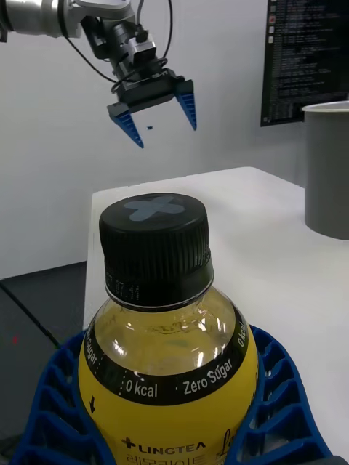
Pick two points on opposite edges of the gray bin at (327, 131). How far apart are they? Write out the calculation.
Real size ≈ 26.7 cm
Edge pixels: (326, 104), (326, 235)
Apparent size = 235 − 104 = 131 px
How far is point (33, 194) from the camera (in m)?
1.69
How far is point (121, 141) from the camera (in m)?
1.73
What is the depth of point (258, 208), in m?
0.70
